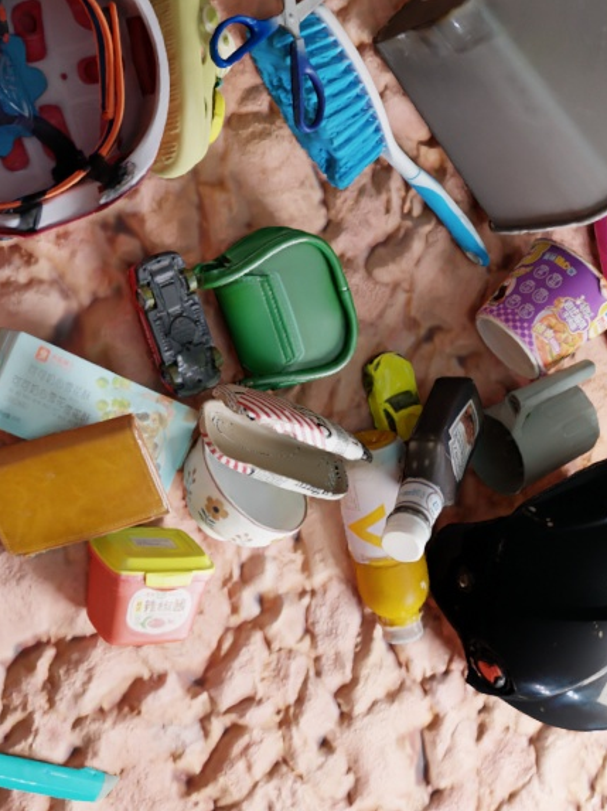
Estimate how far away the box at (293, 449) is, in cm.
106.7
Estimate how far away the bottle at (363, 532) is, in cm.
115.9
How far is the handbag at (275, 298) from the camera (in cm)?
109.0
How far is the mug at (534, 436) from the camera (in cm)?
121.5
